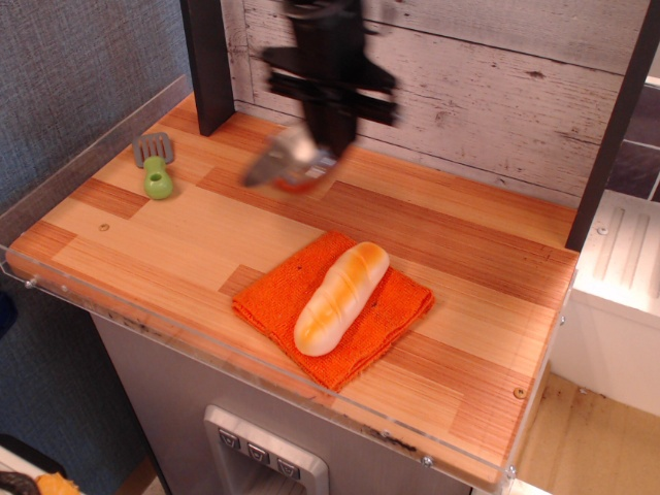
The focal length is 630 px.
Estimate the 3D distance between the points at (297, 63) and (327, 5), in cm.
6.0
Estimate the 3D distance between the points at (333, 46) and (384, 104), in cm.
5.0
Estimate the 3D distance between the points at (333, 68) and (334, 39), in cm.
1.8
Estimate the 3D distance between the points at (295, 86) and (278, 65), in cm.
1.9
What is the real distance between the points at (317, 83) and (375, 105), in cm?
4.0
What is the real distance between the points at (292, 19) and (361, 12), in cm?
5.1
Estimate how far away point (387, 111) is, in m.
0.39
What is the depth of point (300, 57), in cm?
38.9
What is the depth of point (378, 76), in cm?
38.6
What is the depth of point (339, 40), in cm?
37.5
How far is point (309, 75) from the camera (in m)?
0.40
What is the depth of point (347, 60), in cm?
39.0
